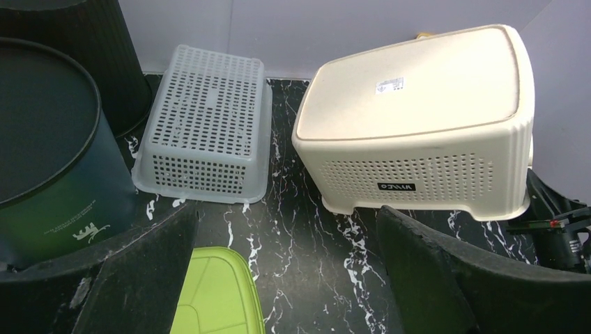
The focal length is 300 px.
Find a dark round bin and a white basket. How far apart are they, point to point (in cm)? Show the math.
Dark round bin: pixel (66, 186), depth ≈ 32.5 cm
White basket: pixel (202, 161), depth ≈ 53.5 cm
Offset in the image plane ≈ 9.4 cm
Depth offset = 53.5 - 32.5 = 21.0 cm
Total distance = sqrt(offset in the image plane^2 + depth offset^2) = sqrt(9.4^2 + 21.0^2) = 23.0 cm
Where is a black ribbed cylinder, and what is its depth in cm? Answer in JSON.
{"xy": [79, 26], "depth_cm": 42.0}
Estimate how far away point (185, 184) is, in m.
0.572
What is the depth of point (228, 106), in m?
0.590
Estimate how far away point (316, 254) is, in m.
0.589
